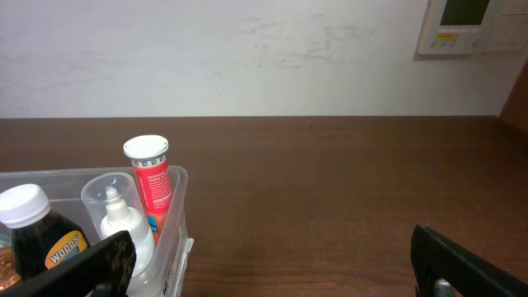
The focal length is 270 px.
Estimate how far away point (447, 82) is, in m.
0.59
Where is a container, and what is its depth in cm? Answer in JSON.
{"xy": [157, 283], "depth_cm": 17.5}
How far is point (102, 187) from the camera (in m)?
0.17
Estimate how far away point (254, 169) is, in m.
0.44
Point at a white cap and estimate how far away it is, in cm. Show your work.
Location: (25, 202)
Endpoints: (17, 186), (28, 225)
Size in the image = sqrt((28 - 17)^2 + (225 - 186)^2) = 41 px
Real size: about 3.2 cm
Distance = focal length * real size / size in the image = 270 * 3.2 / 41 = 21.1 cm
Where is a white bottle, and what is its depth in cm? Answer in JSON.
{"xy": [124, 218], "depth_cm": 17.3}
